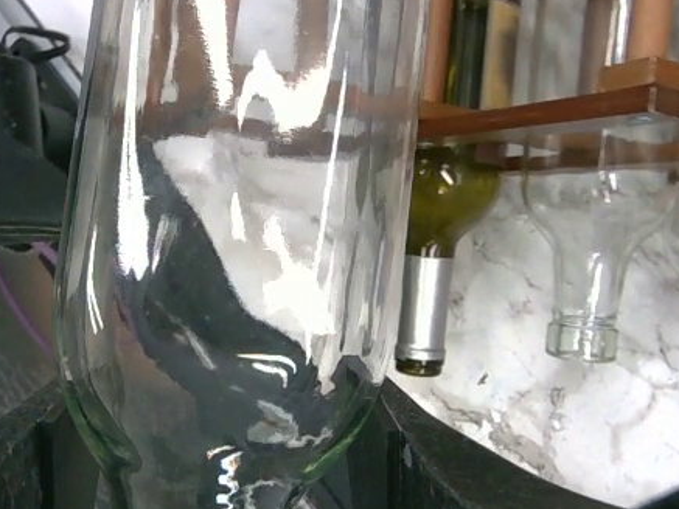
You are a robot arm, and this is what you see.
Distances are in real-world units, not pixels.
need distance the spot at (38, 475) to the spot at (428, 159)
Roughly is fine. 312 millimetres.
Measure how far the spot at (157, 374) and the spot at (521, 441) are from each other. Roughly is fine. 409 millimetres.
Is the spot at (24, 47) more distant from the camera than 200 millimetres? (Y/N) Y.
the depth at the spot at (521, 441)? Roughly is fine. 464 millimetres.
